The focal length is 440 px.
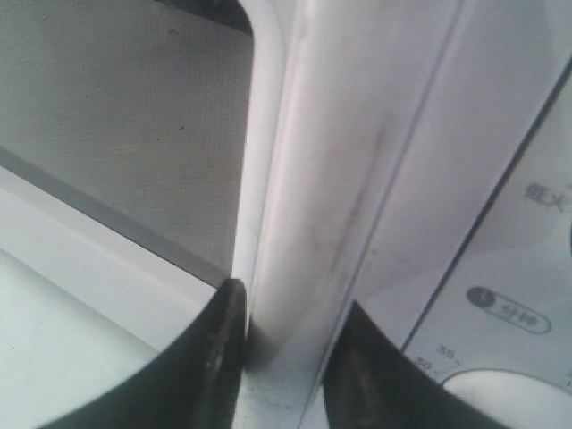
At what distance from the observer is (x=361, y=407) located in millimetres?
70

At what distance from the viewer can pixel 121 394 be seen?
65 millimetres

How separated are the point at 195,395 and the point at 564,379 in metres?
0.114

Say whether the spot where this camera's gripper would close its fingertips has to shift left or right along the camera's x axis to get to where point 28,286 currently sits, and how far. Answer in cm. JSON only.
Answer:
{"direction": "left", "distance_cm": 16.2}

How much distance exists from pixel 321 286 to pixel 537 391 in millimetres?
84

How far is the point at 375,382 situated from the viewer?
2.87 inches

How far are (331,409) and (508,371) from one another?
0.232ft

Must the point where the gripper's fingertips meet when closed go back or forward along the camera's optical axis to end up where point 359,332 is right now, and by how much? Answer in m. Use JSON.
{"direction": "back", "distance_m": 0.030}

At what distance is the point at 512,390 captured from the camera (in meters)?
0.135

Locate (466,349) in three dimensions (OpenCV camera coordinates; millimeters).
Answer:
(57, 48, 140)

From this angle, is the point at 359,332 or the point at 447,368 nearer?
the point at 359,332

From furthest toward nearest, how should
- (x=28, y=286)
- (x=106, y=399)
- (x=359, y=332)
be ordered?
(x=28, y=286) → (x=359, y=332) → (x=106, y=399)

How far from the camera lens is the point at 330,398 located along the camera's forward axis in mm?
98

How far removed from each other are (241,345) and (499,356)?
0.268ft

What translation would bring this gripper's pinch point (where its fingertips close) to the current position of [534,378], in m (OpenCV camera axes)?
(0.075, 0.022, 0.012)

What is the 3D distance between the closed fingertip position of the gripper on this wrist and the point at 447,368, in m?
0.067

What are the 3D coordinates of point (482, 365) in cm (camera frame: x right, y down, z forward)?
(6.2, 5.3, 14.0)

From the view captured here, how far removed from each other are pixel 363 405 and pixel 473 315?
76 mm

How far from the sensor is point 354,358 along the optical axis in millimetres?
81

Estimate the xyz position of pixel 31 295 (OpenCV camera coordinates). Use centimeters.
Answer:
(-15.8, 6.2, 27.8)

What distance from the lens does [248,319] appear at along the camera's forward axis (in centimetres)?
10.8

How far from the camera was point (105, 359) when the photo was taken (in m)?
0.251

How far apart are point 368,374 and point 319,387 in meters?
0.037

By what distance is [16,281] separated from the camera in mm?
284

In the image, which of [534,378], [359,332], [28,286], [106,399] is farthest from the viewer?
[28,286]

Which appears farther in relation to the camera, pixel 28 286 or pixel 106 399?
pixel 28 286

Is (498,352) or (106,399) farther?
(498,352)
